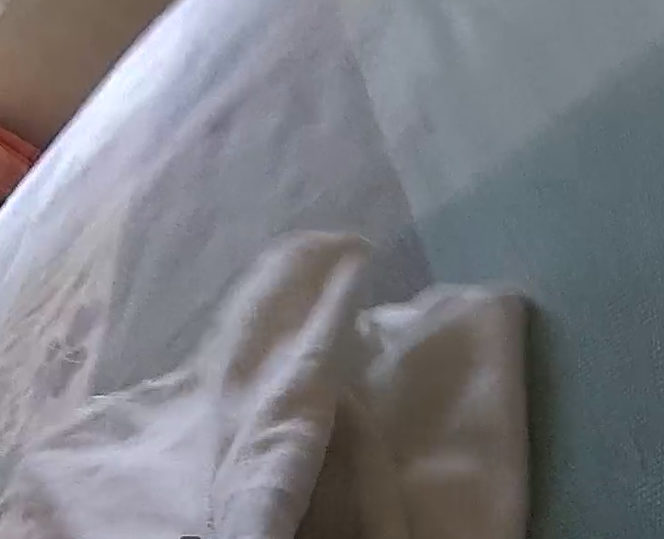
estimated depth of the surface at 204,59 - 74.0 cm.
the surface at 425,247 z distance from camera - 25.5 cm.
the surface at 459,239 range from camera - 24.3 cm.
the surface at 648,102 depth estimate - 21.3 cm.
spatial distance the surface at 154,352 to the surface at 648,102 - 28.2 cm.
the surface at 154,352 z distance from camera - 37.2 cm.
